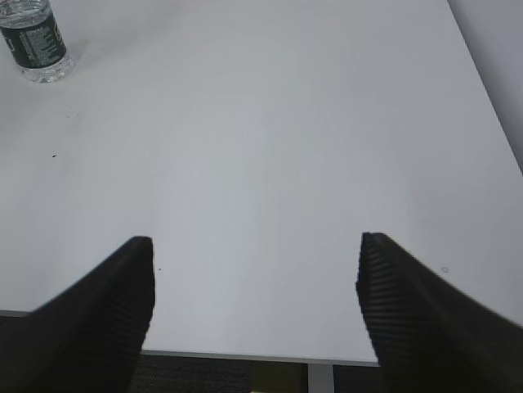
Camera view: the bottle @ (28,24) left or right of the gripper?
left
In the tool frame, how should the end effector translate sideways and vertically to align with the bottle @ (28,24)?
9.3 inches left and 1.9 inches up
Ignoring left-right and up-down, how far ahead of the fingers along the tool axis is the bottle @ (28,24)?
14.3 inches
